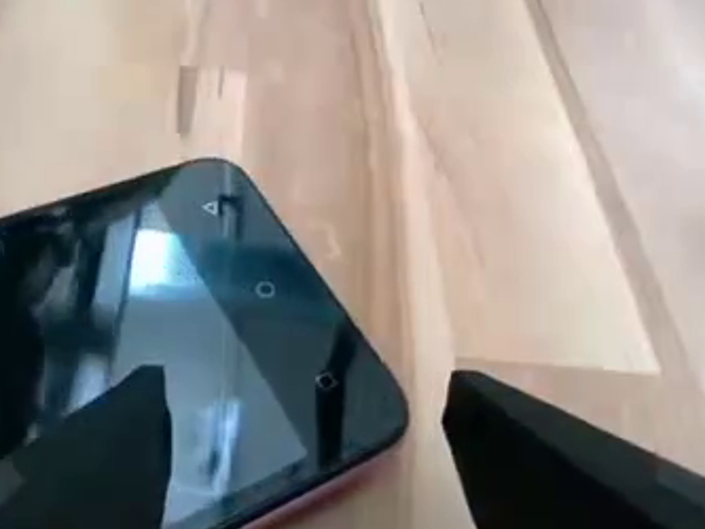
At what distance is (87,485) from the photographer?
6.6 centimetres

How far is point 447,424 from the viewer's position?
11.2 cm

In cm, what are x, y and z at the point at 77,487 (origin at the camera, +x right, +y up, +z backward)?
(-2.7, -2.2, -6.4)

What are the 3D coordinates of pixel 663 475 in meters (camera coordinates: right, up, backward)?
(0.032, -0.022, -0.076)

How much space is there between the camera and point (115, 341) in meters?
0.138

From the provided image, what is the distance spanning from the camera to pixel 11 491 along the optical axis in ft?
0.202

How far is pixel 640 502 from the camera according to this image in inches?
2.71

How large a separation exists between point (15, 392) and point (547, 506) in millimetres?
98

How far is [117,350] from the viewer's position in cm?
13.6

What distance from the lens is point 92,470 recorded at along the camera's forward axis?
0.068m

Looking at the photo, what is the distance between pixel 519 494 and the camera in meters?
0.088

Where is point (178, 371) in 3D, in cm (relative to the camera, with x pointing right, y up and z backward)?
(-3.6, -2.2, -13.8)

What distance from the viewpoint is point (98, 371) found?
13.3 centimetres
